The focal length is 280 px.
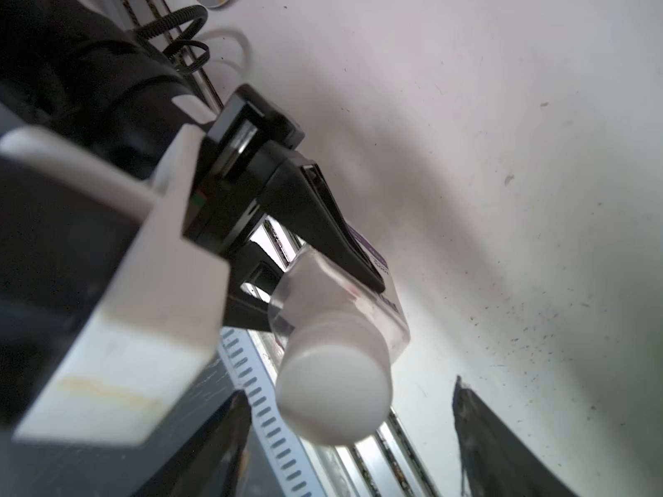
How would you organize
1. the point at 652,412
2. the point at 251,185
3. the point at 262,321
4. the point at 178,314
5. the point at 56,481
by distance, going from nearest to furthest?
the point at 178,314 → the point at 251,185 → the point at 262,321 → the point at 652,412 → the point at 56,481

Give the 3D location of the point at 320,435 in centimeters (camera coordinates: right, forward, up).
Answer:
(-0.3, 9.3, -5.7)

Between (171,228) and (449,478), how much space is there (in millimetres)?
325

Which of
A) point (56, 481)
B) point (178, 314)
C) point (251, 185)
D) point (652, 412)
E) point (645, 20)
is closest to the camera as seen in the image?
point (178, 314)

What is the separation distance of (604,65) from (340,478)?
0.47m

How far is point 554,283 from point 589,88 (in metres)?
0.19

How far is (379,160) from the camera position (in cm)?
30.0

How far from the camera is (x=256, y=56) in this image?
1.133 feet

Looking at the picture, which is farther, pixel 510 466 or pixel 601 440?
pixel 601 440

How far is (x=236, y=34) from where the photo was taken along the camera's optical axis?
354mm

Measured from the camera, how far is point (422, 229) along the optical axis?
0.933 feet

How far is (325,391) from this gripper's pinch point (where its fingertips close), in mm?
14

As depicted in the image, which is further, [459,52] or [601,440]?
[459,52]

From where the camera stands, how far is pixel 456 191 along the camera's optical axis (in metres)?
0.28

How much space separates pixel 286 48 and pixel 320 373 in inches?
14.30

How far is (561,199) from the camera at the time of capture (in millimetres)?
255

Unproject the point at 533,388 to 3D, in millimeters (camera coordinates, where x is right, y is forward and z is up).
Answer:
(192, 250, -124)

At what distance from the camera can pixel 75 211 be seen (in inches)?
2.20

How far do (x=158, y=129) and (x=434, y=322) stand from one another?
10.27 inches

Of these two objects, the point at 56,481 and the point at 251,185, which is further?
the point at 56,481

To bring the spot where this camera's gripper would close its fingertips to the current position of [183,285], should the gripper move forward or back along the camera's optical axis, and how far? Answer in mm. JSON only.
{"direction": "back", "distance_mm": 37}

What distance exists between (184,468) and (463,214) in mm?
281

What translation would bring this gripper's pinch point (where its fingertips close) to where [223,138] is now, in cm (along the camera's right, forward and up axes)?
(-4.8, 1.2, 8.8)

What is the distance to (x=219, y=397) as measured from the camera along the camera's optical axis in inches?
12.62

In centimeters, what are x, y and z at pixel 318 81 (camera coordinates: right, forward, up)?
(-1.4, 32.4, 18.1)

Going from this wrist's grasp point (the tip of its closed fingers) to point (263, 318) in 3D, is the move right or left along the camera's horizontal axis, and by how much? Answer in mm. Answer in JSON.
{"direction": "left", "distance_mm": 42}

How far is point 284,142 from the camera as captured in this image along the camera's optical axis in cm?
12.4
